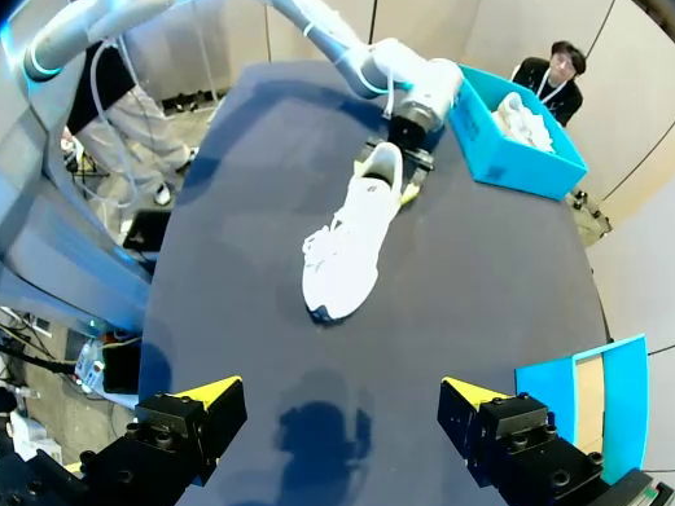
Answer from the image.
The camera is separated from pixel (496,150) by 46.0 cm.
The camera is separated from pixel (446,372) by 36.7 cm.
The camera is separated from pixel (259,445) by 30.8 cm.
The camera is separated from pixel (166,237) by 45.9 cm.
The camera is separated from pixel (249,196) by 50.3 cm.
